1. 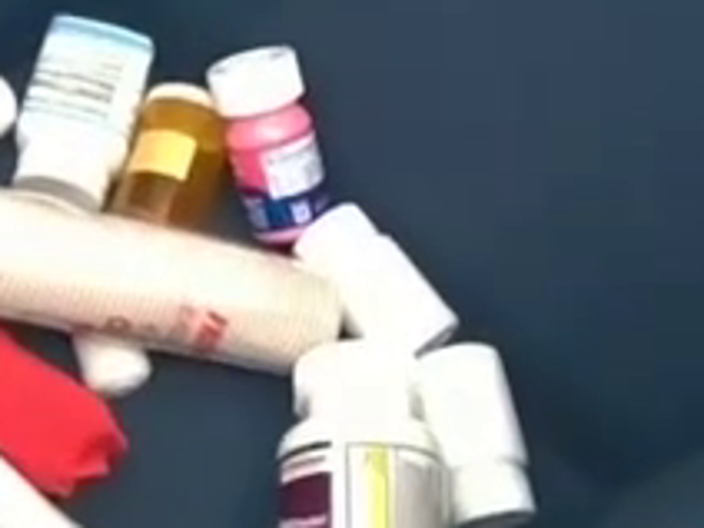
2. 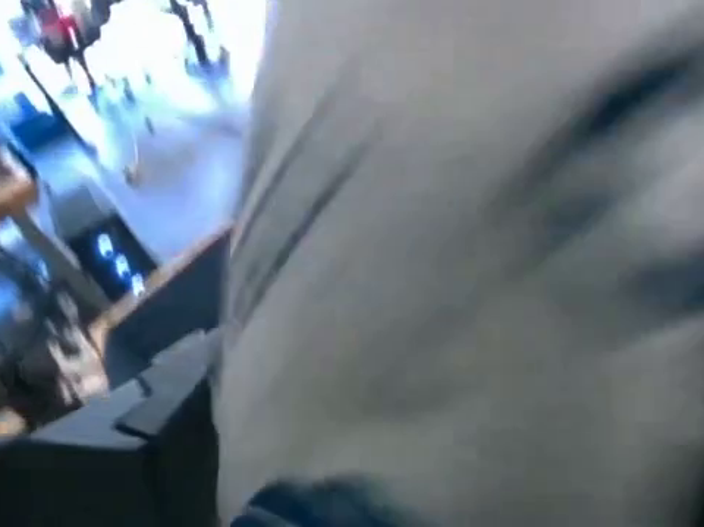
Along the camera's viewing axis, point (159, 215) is 2.852 metres out.
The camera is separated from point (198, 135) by 3.321 metres.
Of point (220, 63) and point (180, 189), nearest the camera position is point (180, 189).
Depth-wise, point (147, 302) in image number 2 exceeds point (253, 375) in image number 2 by 0.302 metres.
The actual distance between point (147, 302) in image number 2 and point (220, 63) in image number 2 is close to 3.919 metres.
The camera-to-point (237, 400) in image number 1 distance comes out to 0.452 metres.
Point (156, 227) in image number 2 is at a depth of 2.791 metres.
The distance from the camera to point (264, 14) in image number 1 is 0.454 metres.
